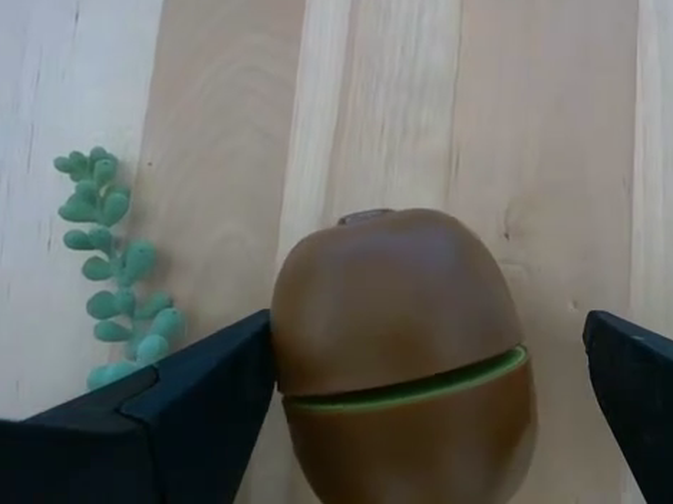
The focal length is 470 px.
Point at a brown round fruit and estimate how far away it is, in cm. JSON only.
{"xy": [396, 348], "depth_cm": 8.6}
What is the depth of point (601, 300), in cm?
11.9
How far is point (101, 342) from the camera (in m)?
0.136
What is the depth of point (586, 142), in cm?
12.5
